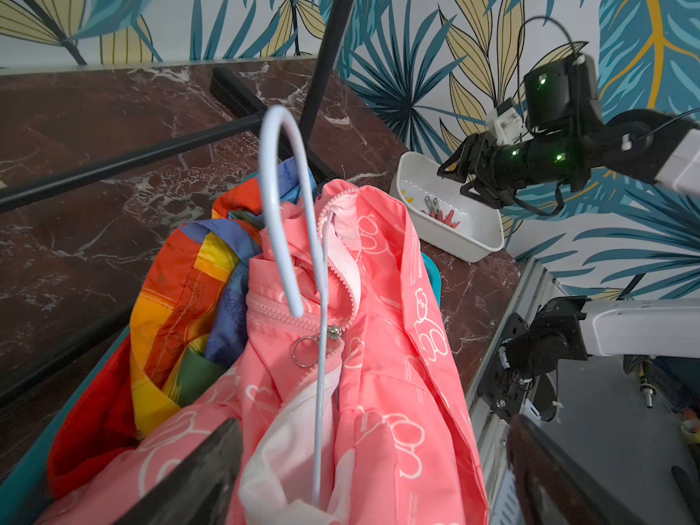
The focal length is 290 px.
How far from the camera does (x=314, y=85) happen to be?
0.423 meters

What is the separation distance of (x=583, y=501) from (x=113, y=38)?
2.338 feet

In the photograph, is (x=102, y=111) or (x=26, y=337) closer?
(x=26, y=337)

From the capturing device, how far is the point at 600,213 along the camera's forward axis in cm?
56.5

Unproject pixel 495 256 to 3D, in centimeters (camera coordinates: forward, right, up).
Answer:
(63.5, 32.8, 1.2)

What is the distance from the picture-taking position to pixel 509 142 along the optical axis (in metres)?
0.428

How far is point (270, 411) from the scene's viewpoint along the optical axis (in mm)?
191

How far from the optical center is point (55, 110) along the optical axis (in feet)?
1.357

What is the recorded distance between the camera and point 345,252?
260 mm

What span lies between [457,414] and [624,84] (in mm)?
600

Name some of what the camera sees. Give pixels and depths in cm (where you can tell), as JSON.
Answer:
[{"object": "rainbow-striped jacket", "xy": [192, 291], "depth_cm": 23.8}, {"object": "white hanger", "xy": [272, 193]}, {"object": "red jacket", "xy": [87, 427], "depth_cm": 19.1}]

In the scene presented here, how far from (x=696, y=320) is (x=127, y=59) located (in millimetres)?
863

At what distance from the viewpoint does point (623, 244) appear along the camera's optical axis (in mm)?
563

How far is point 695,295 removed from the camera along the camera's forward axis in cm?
52.1

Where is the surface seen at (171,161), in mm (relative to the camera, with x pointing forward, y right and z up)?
(441, -250, 135)

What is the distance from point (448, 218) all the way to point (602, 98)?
1.084ft

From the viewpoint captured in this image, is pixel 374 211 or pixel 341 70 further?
pixel 341 70

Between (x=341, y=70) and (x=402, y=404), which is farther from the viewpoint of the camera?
(x=341, y=70)
